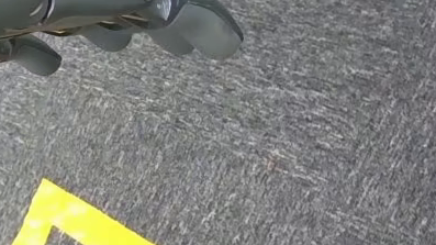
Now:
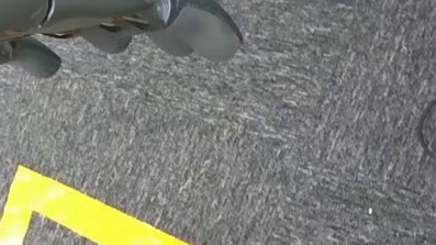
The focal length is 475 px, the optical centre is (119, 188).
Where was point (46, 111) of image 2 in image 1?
[75, 127]
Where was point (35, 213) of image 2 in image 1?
[54, 228]
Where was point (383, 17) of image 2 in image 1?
[430, 65]
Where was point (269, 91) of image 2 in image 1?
[303, 130]
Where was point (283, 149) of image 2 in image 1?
[313, 192]
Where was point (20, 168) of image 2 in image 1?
[43, 181]
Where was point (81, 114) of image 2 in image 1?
[110, 134]
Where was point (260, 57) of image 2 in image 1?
[297, 94]
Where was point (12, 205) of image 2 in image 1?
[32, 217]
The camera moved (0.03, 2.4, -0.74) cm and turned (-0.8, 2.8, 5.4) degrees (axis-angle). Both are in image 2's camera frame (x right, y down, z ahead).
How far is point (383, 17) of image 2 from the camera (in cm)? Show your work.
In image 1: (430, 65)
Lens distortion: too large to triangulate
Depth by eye ≈ 56.0 cm
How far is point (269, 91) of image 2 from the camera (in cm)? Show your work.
In image 1: (303, 130)
Lens distortion: small
With the camera's turn undone = (303, 130) rotated by (0.8, -2.8, -5.4) degrees = (271, 109)
Shift in y = 109 − 91 = 18 px
Pixels from centre = 109 − 188 = -79 px
Depth = (focal length × move down − pixels from centre × move ahead) ÷ shift = (475 × 2.4 − (-79) × (-0.74)) ÷ 18 = (1140 − 58.46) ÷ 18 = 1081.54 ÷ 18 = 60.1 cm
